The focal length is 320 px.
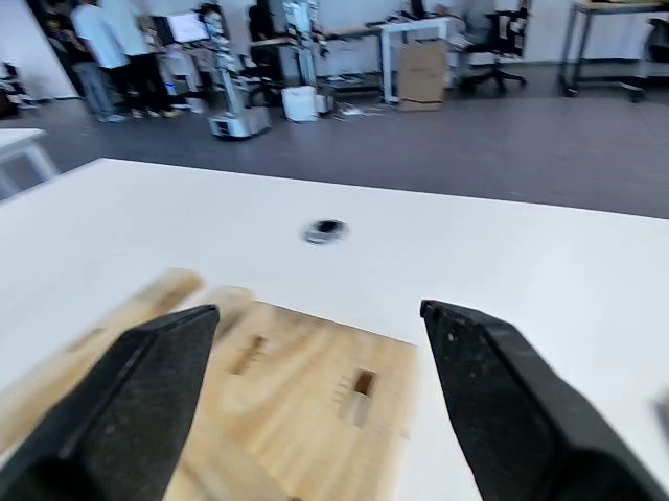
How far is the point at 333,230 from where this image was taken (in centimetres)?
36.8

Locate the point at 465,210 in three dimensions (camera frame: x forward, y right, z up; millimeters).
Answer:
(358, 155, 78)

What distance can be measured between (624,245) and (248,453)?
35.0cm

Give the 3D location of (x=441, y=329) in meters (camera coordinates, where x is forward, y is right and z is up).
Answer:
(0.089, 0.032, -0.014)

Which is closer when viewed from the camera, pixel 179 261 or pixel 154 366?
pixel 154 366

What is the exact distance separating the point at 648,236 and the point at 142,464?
405mm

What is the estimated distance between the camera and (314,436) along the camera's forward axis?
17.2cm

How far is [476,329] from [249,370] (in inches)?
6.62

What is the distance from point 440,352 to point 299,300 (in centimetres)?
20.9

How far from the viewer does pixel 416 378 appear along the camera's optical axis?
212 millimetres

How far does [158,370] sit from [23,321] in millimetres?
379

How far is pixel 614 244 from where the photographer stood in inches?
11.25

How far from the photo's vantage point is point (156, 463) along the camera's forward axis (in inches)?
2.56

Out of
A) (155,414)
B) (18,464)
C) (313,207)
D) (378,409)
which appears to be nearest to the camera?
(18,464)

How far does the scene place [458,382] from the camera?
8.0 centimetres

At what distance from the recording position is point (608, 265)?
26.9 cm

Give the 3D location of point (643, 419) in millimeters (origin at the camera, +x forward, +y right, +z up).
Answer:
(178, 180, -80)

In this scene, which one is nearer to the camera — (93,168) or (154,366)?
(154,366)

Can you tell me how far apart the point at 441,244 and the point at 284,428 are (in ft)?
0.764

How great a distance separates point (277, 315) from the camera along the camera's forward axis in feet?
0.786

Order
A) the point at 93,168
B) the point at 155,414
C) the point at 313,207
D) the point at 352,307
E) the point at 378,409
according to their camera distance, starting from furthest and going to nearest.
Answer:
the point at 93,168 → the point at 313,207 → the point at 352,307 → the point at 378,409 → the point at 155,414

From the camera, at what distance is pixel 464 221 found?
34.4 cm

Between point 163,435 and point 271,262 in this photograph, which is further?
point 271,262
